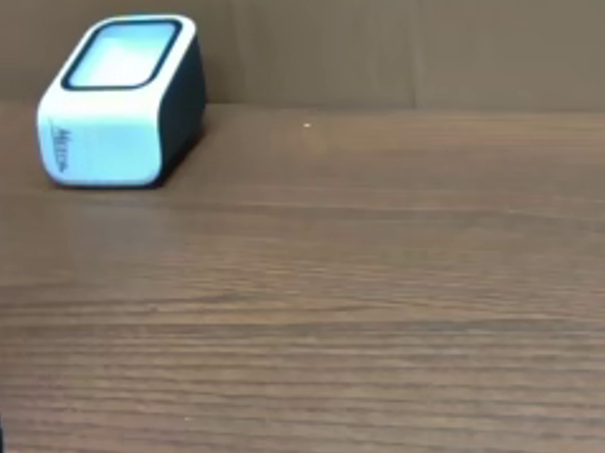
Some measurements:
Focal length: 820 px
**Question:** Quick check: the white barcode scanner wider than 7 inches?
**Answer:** No

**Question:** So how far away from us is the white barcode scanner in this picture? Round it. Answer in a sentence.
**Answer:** The white barcode scanner lies at roughly 22 inches from the camera.

